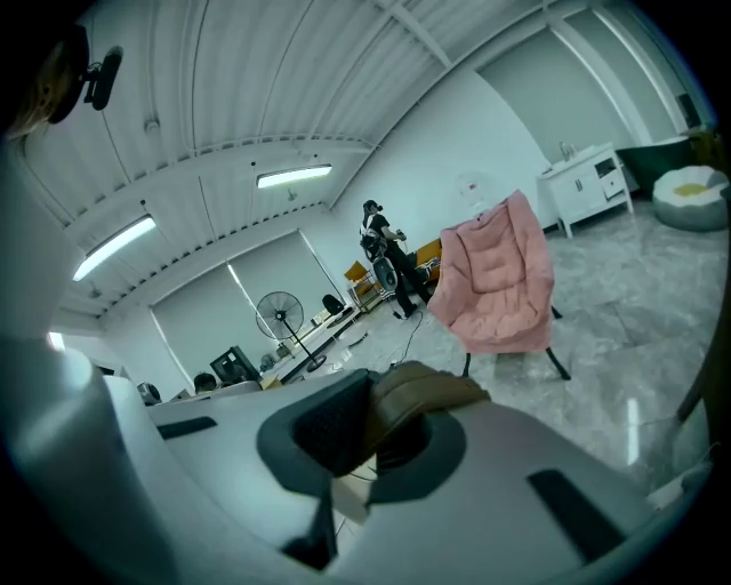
Q: Which is farther away in this picture, the point at <251, 304> or the point at <356, 251>?
A: the point at <356, 251>
Q: Which is farther from the spot the photo was taken from, the point at <465, 269> or the point at <391, 315>?
A: the point at <391, 315>
Q: If I'm looking through this camera, how far away is the point at <441, 353>? Measure in cm. Roughly is fine. Spell it out.
A: one hundred thirty centimetres
Q: Estimate the distance between the camera and the point at <207, 255>. Measure in cm. Roughly is fine. Spell it out.
A: two hundred forty-six centimetres
Q: 200 centimetres: is the point at <369, 313> farther than that from the camera? Write 1 for yes and 0 for no.
A: 1
